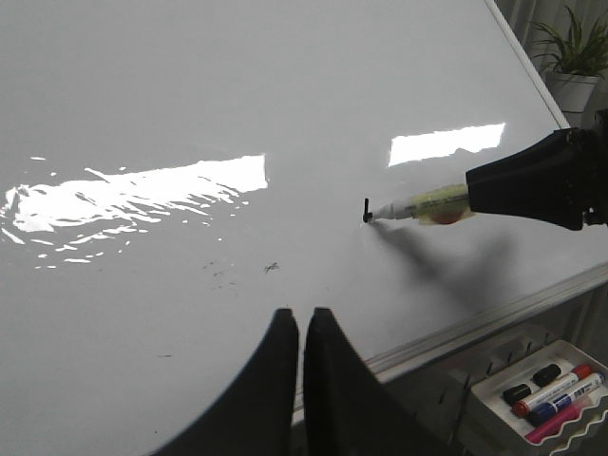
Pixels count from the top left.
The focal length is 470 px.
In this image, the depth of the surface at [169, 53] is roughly 13 in.
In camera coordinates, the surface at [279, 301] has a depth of 12 in.
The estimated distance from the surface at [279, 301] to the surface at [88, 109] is 7 in.
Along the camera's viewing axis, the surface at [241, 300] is 11 in out.
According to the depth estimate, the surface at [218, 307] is 11 in from the camera.
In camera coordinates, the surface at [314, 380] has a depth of 3 in.
